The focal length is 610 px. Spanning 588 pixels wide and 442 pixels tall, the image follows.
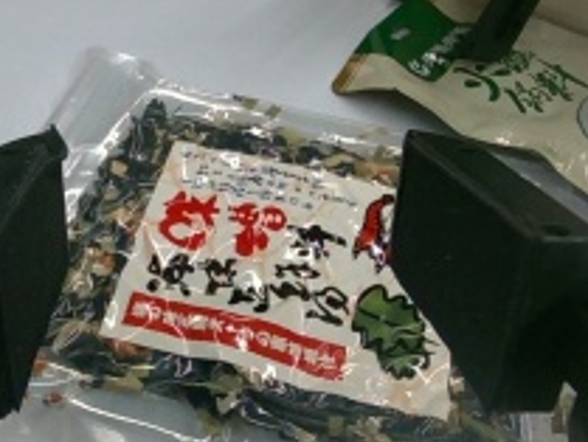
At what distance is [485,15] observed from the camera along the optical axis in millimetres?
323

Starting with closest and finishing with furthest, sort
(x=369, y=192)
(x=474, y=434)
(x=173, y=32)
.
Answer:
(x=474, y=434) → (x=369, y=192) → (x=173, y=32)

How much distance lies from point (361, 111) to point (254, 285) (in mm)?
129

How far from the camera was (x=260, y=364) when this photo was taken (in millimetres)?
208

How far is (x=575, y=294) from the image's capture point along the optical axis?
0.082m

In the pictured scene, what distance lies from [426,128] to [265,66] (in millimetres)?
89

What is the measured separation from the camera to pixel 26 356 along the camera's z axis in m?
0.083

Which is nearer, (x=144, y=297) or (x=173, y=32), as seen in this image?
(x=144, y=297)

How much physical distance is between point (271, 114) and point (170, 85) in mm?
54

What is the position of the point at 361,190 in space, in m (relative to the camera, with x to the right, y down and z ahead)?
(0.027, -0.013, 0.266)

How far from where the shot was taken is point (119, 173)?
252 mm

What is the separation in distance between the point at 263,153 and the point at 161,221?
0.058m

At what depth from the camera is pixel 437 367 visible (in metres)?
0.218

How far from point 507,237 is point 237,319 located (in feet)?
0.476

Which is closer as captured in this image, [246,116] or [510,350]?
[510,350]

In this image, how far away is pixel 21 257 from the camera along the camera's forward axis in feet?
0.264

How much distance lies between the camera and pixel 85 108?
0.283m

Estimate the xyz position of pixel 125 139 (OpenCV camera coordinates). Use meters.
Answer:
(-0.076, -0.037, 0.266)

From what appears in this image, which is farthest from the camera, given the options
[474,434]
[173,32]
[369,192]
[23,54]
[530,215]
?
[173,32]

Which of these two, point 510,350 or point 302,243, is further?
point 302,243

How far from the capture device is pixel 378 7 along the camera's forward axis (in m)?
0.379

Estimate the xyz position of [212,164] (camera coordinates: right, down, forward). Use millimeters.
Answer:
(-36, -24, 262)

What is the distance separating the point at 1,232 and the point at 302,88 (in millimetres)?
261
